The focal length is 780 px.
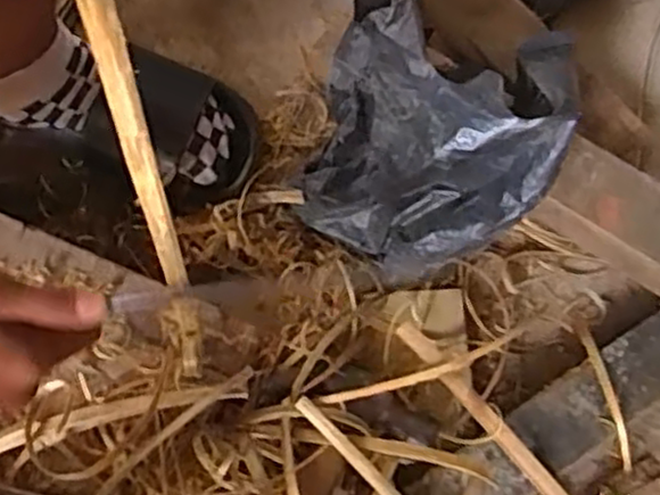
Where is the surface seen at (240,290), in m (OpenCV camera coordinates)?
(-0.070, 0.032, 0.614)

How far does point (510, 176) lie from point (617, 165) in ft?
0.437

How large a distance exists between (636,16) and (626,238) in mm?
271

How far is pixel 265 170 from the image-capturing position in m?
0.661

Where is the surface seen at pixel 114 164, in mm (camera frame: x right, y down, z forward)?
(-181, -71, 648)

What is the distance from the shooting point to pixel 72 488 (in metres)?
0.614

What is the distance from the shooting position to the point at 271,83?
708 millimetres

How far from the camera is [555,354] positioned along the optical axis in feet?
2.143

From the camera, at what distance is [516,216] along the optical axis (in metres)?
0.543

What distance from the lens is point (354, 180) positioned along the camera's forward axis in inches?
23.33

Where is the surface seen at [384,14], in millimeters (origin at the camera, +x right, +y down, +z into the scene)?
(39, -170, 554)

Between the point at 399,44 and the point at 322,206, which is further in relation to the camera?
the point at 322,206

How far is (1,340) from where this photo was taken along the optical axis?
0.433 meters

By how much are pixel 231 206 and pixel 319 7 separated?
0.242 metres

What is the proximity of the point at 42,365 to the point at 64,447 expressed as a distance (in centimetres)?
15.6

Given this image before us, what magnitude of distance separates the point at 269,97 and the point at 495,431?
0.344 m

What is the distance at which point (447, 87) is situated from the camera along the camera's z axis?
515 mm

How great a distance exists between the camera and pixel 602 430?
582mm

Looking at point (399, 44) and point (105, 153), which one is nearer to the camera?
point (399, 44)

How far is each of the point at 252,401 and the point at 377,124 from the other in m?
0.224
